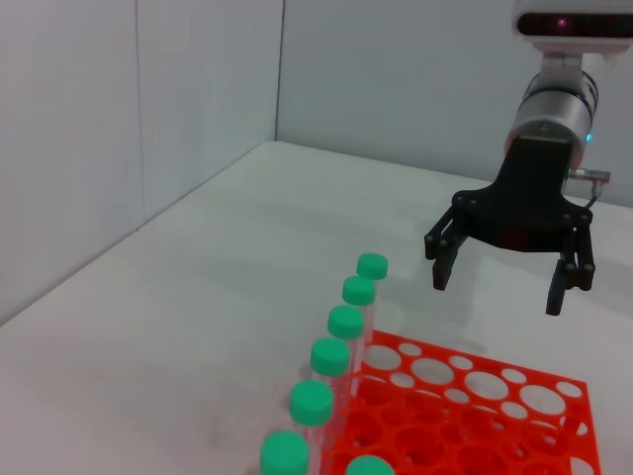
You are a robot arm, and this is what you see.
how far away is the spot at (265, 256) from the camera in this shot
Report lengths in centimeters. The spot at (265, 256) sits about 64.0 centimeters away.
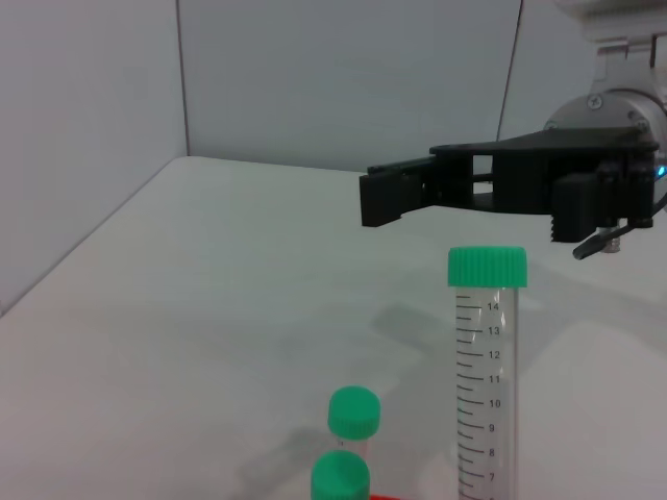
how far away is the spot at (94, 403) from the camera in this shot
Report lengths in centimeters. The spot at (94, 403) sits about 41.1 centimeters away.
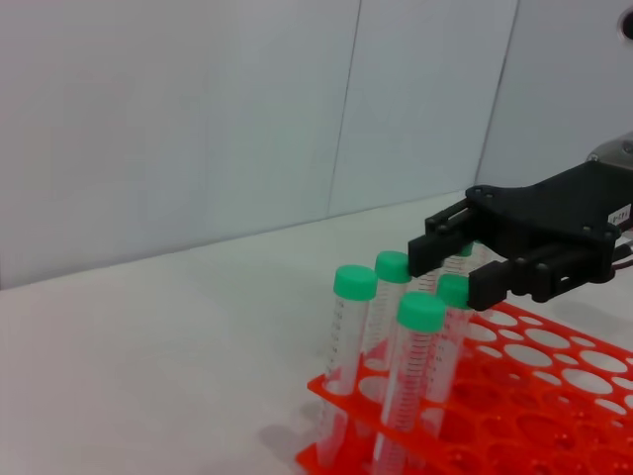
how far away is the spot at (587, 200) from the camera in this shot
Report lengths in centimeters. The spot at (587, 200) sits about 31.0 centimeters away.
